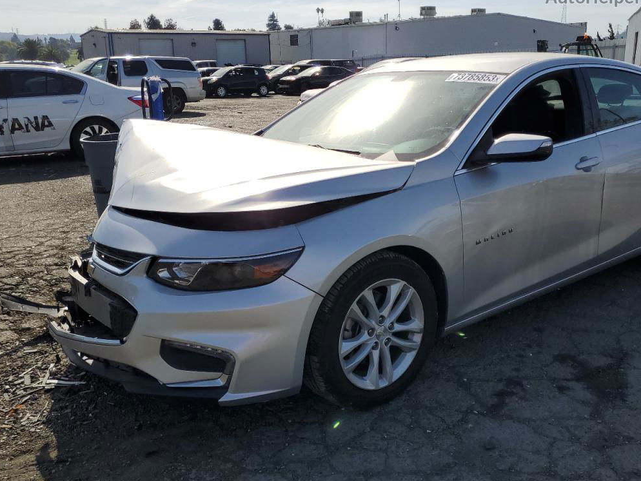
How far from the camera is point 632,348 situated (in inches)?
139

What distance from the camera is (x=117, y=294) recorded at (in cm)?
268

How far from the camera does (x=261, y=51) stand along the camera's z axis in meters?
52.2

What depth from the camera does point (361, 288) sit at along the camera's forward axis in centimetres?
271

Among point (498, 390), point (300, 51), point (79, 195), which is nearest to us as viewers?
point (498, 390)

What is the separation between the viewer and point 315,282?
2.55 meters

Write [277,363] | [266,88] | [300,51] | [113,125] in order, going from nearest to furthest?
1. [277,363]
2. [113,125]
3. [266,88]
4. [300,51]

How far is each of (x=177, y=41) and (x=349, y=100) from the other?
158 feet

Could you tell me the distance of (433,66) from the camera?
386 centimetres

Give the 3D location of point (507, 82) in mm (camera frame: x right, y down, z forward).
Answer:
(1015, -860, 3412)

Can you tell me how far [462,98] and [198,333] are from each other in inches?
75.6

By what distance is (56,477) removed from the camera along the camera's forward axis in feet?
8.47

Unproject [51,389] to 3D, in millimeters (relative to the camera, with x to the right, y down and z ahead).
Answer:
(-1374, 760, 3251)

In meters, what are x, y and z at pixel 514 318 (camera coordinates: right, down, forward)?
(1.23, 0.50, 3.96)

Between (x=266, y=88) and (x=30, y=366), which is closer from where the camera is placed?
(x=30, y=366)

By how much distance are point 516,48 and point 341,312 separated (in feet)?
167

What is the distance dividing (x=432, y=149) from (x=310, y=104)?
140 cm

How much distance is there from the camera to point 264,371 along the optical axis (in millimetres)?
2576

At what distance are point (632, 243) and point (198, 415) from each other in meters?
3.01

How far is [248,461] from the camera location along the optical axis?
2.64 m

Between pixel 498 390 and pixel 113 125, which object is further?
pixel 113 125

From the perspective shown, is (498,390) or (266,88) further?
(266,88)

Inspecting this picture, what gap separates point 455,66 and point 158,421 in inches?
103
